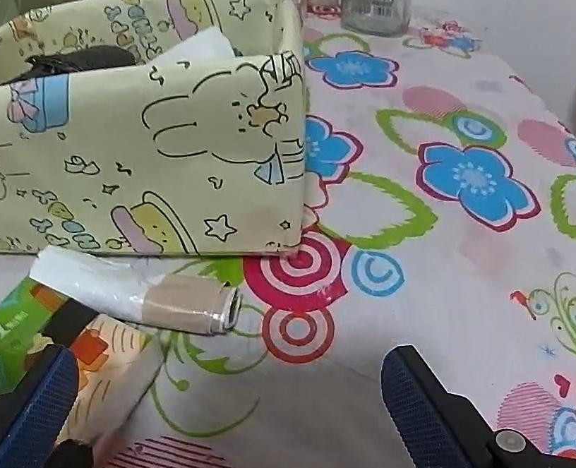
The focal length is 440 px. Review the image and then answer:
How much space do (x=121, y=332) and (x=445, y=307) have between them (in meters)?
0.135

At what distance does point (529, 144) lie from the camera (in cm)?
28.2

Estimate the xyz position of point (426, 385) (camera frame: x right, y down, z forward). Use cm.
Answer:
(3.4, 3.6, 9.6)

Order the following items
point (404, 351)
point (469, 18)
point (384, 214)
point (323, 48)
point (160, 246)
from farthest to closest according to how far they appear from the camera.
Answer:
point (469, 18)
point (323, 48)
point (384, 214)
point (160, 246)
point (404, 351)

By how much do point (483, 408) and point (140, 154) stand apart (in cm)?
16.5

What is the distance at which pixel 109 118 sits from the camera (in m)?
0.142

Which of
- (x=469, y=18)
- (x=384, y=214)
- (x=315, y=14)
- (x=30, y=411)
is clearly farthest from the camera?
(x=469, y=18)

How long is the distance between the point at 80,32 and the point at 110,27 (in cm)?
2.3

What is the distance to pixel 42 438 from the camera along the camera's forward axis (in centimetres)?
7.9

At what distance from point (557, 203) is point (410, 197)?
0.333ft

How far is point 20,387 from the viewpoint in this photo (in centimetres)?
8.2

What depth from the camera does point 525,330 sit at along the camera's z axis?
0.172m

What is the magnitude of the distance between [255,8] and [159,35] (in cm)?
6.7

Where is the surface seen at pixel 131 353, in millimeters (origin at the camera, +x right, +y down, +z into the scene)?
(-54, 42, 140)

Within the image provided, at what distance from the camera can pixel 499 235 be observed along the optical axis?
0.703 feet

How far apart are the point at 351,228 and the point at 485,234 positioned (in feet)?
0.242

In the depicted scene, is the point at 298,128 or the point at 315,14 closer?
the point at 298,128

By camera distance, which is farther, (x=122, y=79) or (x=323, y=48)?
(x=323, y=48)

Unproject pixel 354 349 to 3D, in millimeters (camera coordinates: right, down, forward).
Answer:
(27, 46, 169)

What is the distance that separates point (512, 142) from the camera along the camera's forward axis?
0.928 ft

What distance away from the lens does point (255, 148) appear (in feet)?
0.516

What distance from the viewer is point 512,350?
0.540ft

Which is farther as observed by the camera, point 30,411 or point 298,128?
point 298,128
